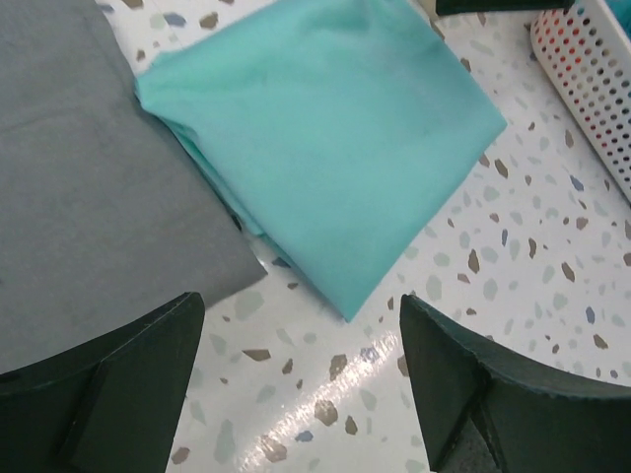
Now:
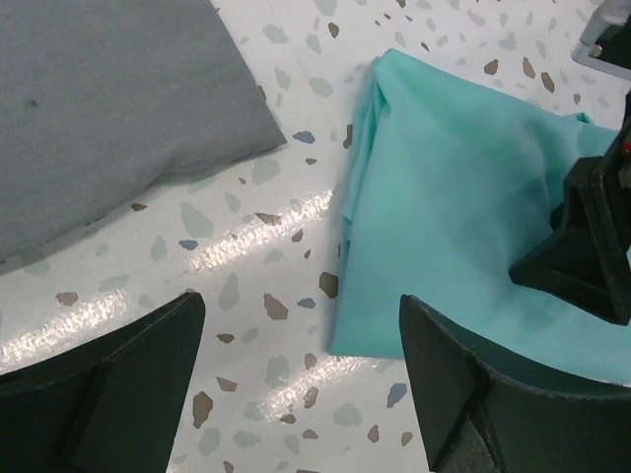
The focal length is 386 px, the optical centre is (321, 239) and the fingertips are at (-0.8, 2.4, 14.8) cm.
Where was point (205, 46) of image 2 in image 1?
[176, 191]
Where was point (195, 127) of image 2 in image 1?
[176, 280]
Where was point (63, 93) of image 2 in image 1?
[29, 264]
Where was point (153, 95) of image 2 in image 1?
[127, 252]
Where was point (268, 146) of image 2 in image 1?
[250, 282]
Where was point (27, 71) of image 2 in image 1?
out of view
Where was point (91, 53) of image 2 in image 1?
[57, 217]
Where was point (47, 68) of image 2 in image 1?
[10, 239]
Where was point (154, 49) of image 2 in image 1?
[124, 203]
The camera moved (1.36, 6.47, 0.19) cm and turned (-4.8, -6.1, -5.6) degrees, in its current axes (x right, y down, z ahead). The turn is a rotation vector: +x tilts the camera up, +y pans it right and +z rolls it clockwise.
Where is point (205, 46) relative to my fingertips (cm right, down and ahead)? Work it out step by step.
Same point in image 1: (176, 191)
Lens distortion: small
With the camera's turn undone = (176, 191) rotated by (4.8, 6.1, 5.6) degrees = (226, 148)
Disparity in y = 148 - 46 = 102 px
Pixels from centre = 148 - 239 = -91 px
Depth = (focal length * move down - pixels from centre * move ahead) / disparity = (386 * 6.47 - (-91) * 0.19) / 102 = (2497.42 - (-17.29)) / 102 = 2514.71 / 102 = 24.7 cm
Right of the camera ≈ -7.5 cm
Down from the camera ≈ -12.5 cm
From the fingertips = (right, down, depth) - fingertips = (-7.5, -12.5, 24.7) - (-0.8, 2.4, 14.8) = (-6.7, -14.9, 9.9) cm
Would closing now pinch that exact spot? no
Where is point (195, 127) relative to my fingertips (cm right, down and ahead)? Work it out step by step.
Same point in image 1: (176, 280)
Lens distortion: small
With the camera's turn undone = (176, 280) rotated by (4.8, 6.1, 5.6) degrees = (220, 235)
Disparity in y = 235 - 127 = 108 px
Pixels from centre = 235 - 239 = -4 px
Depth = (focal length * move down - pixels from centre * move ahead) / disparity = (386 * 6.47 - (-4) * 0.19) / 108 = (2497.42 - (-0.76)) / 108 = 2498.18 / 108 = 23.1 cm
Right of the camera = (x - centre x) * depth / focal length = (195 - 321) * 23.1 / 386 = -7.5 cm
Down from the camera = (y - centre y) * depth / focal length = (127 - 239) * 23.1 / 386 = -6.7 cm
From the fingertips = (right, down, depth) - fingertips = (-7.5, -6.7, 23.1) - (-0.8, 2.4, 14.8) = (-6.7, -9.1, 8.3) cm
Would closing now pinch that exact spot? no
